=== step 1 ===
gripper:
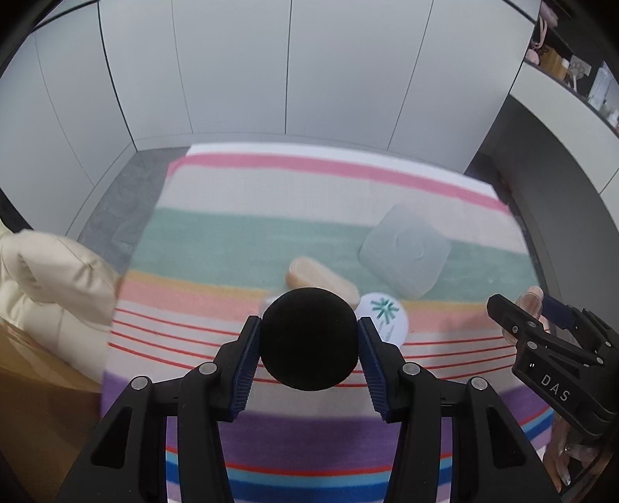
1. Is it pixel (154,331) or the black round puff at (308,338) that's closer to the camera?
Pixel (154,331) and the black round puff at (308,338) differ in depth, and the closer of them is the black round puff at (308,338).
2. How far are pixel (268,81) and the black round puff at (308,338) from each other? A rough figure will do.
The distance separating pixel (268,81) and the black round puff at (308,338) is roughly 990 millimeters.
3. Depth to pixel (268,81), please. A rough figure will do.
The image puts pixel (268,81) at a depth of 769 millimeters.
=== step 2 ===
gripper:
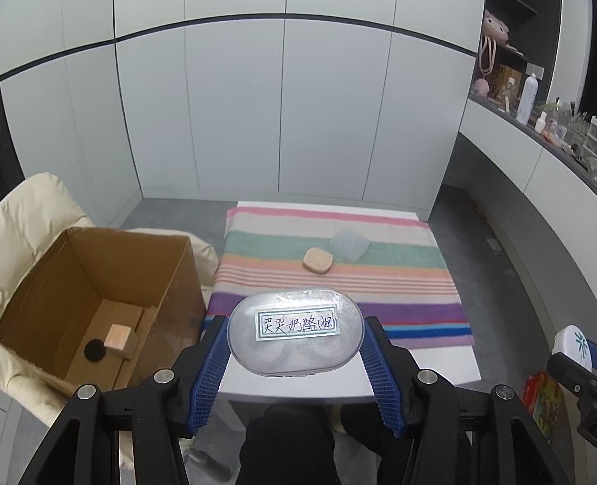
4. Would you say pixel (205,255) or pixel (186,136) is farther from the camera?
Checking pixel (205,255) against pixel (186,136), the farther from the camera turns out to be pixel (186,136).
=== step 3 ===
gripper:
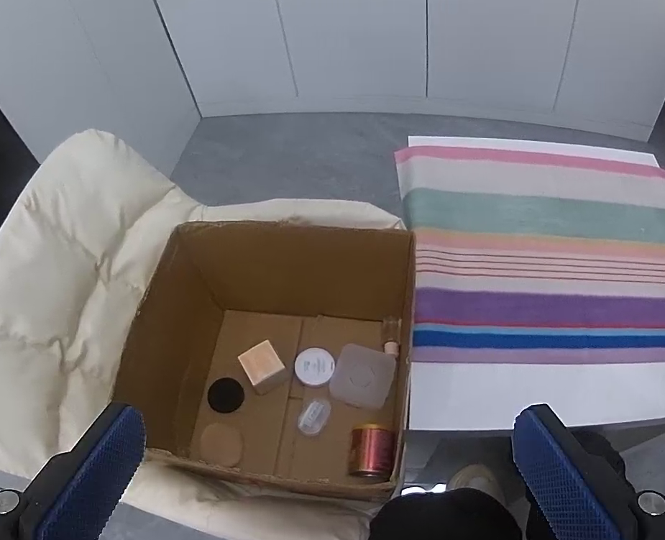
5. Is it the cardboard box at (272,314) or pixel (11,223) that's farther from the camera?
In this photo, of the cardboard box at (272,314) and pixel (11,223), the more distant one is the cardboard box at (272,314).
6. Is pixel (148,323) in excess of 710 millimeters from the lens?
No
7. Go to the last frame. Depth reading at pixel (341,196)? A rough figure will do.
Pixel (341,196) is at a depth of 1359 millimeters.
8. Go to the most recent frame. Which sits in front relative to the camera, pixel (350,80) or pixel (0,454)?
In the comparison between pixel (350,80) and pixel (0,454), the closer to the camera is pixel (0,454).
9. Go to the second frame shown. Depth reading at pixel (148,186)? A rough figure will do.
The camera sees pixel (148,186) at a depth of 1543 millimeters.
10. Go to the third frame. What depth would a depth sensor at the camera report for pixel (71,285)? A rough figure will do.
The range from the camera to pixel (71,285) is 545 millimeters.
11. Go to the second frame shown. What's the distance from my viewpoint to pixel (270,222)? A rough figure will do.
The camera depth at pixel (270,222) is 731 millimeters.
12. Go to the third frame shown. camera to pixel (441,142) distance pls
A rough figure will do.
Along the camera's viewing axis, pixel (441,142) is 797 millimeters out.
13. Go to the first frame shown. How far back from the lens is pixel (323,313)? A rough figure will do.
The distance between the lens and pixel (323,313) is 111 millimeters.
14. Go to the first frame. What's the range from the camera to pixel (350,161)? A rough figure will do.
From where the picture was taken, pixel (350,161) is about 323 millimeters away.
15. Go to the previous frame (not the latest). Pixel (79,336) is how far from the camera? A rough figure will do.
The depth of pixel (79,336) is 445 millimeters.
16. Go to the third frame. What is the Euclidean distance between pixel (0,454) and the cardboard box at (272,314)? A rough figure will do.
The Euclidean distance from pixel (0,454) to the cardboard box at (272,314) measures 450 millimeters.
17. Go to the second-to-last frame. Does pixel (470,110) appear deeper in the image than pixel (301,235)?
Yes
